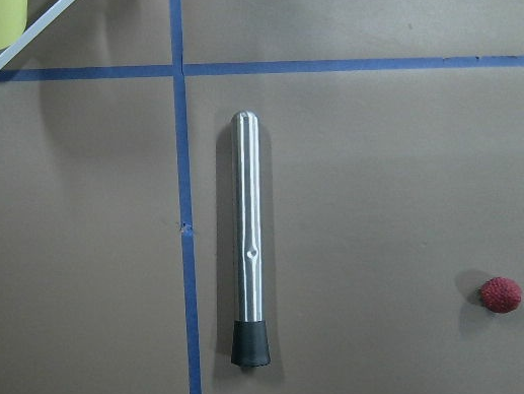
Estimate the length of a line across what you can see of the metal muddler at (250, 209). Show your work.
True span ≈ 20.5 cm
Edge pixels: (250, 112), (250, 366)
Apparent span = 366 - 112 = 254 px
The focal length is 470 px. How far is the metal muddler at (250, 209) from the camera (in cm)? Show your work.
Depth = focal length × true span / apparent span = 470 × 20.5 / 254 = 37.9 cm
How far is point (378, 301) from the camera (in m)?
0.408
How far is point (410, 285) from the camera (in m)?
0.410
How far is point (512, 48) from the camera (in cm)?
41.9
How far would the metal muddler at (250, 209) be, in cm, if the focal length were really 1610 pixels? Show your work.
Depth = focal length × true span / apparent span = 1610 × 20.5 / 254 = 129.9 cm
